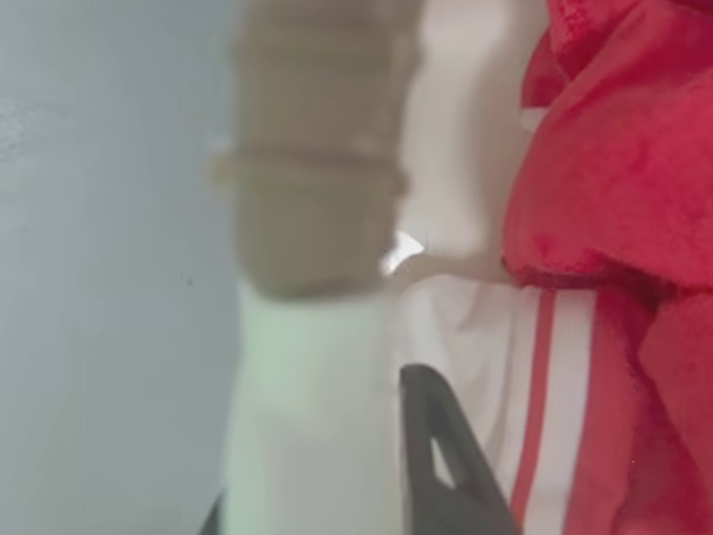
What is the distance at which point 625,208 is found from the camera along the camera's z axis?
0.510 feet

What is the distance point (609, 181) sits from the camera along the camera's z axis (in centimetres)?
15.5

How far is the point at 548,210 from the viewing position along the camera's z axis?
0.16 meters

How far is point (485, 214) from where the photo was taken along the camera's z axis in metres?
0.20
